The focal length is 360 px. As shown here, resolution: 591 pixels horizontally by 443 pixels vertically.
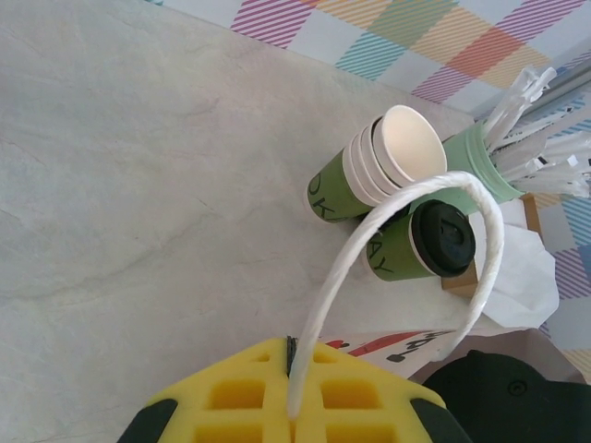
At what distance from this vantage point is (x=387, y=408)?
2.40 inches

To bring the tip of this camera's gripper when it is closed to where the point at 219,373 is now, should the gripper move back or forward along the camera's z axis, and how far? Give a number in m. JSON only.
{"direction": "back", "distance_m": 0.021}

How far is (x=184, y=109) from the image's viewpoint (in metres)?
0.41

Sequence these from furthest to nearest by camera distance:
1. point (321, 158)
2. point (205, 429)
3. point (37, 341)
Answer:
point (321, 158) > point (37, 341) > point (205, 429)

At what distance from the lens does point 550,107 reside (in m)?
0.70

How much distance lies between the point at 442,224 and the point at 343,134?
0.699 feet

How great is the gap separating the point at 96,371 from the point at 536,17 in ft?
2.33

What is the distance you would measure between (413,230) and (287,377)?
1.132 ft

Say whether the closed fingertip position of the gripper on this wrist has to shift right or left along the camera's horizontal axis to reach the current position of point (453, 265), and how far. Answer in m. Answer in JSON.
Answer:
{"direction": "right", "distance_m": 0.171}

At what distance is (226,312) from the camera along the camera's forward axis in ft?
1.20

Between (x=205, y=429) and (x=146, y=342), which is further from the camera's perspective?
(x=146, y=342)

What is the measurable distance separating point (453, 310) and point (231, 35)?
50.4 centimetres

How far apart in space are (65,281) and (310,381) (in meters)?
0.30

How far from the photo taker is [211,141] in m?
0.42

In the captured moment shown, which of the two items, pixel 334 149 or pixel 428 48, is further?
pixel 428 48

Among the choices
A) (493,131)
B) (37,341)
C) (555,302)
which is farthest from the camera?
(555,302)

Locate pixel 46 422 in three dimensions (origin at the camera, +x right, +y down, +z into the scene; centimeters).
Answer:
(-18.2, 14.9, 26.8)

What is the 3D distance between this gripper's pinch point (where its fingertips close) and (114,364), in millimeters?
269

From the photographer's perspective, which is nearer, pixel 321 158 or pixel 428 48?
pixel 321 158

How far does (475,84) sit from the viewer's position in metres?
0.66

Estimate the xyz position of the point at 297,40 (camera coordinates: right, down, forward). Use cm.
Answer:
(1.1, -26.0, 51.4)

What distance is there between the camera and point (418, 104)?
0.67 m

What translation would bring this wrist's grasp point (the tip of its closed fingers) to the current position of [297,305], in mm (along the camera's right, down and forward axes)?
(8, 57, 315)

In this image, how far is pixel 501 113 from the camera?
0.41 meters

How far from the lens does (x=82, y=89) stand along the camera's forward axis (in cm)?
35.9

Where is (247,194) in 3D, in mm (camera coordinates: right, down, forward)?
(-50, -33, 420)

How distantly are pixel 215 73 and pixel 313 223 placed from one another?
0.734 feet
